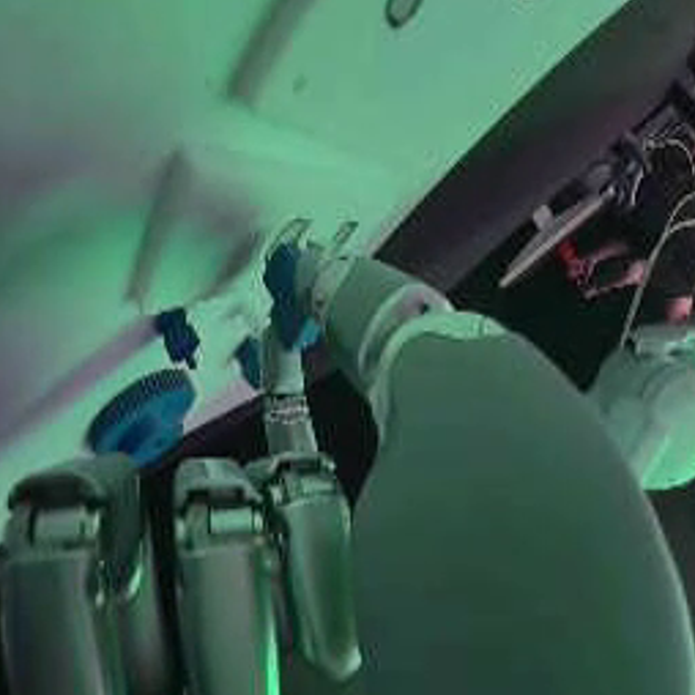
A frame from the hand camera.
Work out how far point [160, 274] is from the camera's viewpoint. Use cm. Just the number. 11.0
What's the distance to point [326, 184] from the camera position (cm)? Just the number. 13.9
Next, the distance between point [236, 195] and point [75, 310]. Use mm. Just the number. 58
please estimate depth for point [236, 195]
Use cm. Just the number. 10.9
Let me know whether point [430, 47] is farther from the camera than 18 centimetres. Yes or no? no
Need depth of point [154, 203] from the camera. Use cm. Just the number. 9.5
